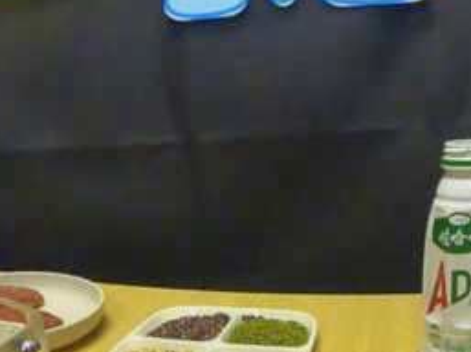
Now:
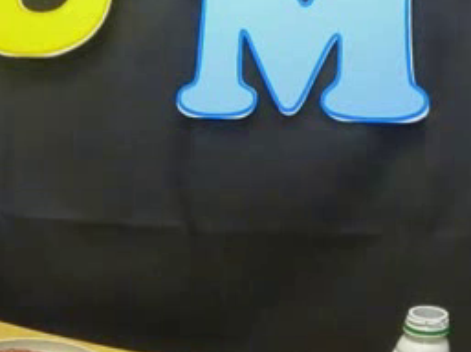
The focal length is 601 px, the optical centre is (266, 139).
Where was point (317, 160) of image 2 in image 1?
[320, 53]
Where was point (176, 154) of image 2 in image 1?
[169, 64]
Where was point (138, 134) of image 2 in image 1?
[127, 49]
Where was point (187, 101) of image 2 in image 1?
[176, 4]
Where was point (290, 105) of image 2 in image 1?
out of view
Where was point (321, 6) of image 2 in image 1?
out of view
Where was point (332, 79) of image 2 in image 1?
out of view
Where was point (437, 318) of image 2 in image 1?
out of view
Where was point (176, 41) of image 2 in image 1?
out of view
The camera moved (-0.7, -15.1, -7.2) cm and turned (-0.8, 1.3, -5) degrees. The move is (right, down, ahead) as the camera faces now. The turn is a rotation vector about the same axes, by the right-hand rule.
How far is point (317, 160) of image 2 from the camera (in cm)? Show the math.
Match in image 1: (320, 53)
Lens distortion: too large to triangulate
Estimated depth ≈ 76.9 cm
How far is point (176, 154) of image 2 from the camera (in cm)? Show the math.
Match in image 1: (169, 64)
Lens distortion: too large to triangulate
Estimated depth ≈ 79.4 cm
